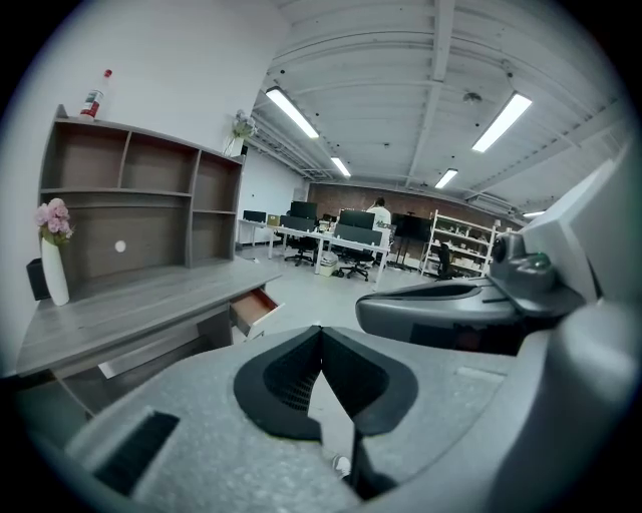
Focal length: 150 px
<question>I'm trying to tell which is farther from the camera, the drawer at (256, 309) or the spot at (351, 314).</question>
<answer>the spot at (351, 314)</answer>
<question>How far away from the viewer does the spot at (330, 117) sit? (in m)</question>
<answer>2.18 meters</answer>
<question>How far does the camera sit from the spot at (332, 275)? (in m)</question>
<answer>3.07 meters</answer>
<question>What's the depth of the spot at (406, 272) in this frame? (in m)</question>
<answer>4.41 meters</answer>
